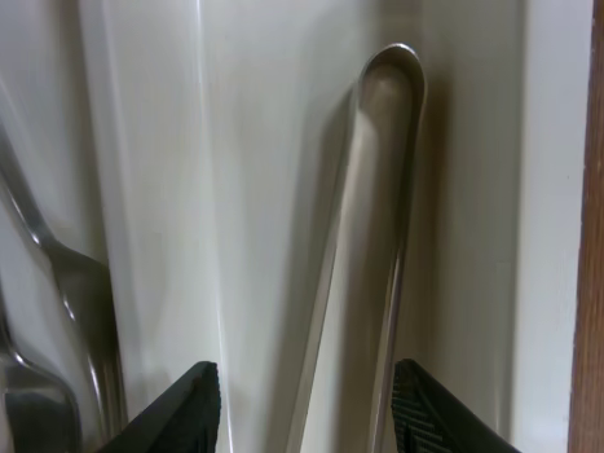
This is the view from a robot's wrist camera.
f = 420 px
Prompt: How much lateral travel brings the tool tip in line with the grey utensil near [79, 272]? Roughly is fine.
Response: Left 8 centimeters

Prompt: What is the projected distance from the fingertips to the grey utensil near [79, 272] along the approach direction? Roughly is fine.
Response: 5 centimeters

